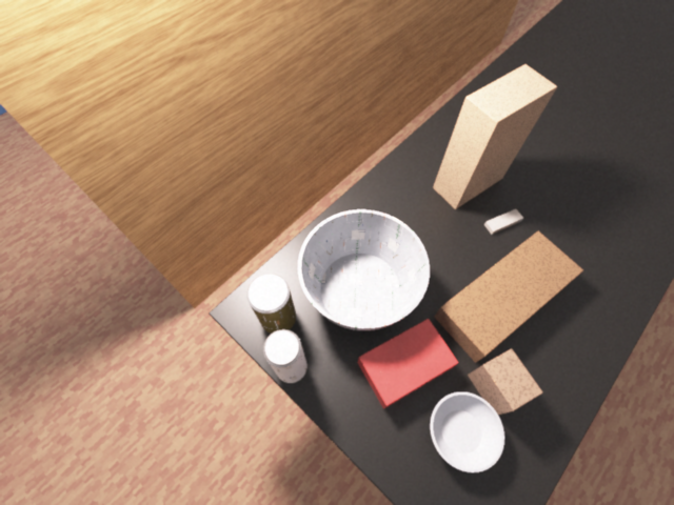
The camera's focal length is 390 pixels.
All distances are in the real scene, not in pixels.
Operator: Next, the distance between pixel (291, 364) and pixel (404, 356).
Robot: 19.7cm
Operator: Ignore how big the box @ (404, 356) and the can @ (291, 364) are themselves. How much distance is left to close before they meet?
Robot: 8.7cm
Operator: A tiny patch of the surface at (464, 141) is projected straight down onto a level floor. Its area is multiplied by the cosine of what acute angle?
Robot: 90 deg
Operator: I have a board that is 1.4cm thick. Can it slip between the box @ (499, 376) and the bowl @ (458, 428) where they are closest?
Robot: no
